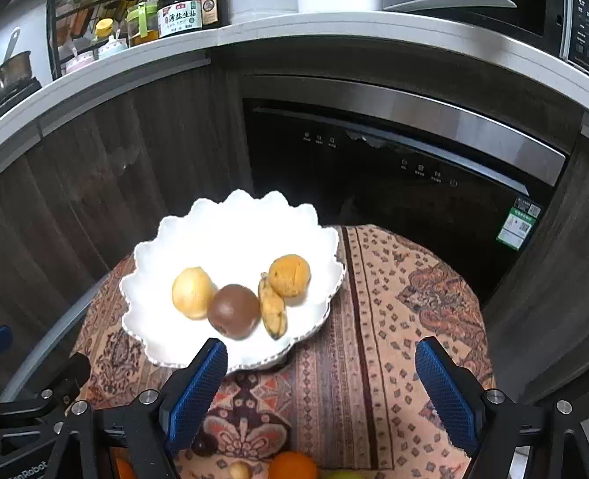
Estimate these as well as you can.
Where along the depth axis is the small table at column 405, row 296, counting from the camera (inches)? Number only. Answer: 13.3
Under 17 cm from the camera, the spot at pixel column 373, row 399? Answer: No
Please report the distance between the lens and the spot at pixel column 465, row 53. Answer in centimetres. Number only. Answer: 21.5
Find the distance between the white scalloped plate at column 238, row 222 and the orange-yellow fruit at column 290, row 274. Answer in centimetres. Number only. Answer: 14.7
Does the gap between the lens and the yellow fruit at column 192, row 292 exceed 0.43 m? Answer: No
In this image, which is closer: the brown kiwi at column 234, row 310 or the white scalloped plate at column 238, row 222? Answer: brown kiwi
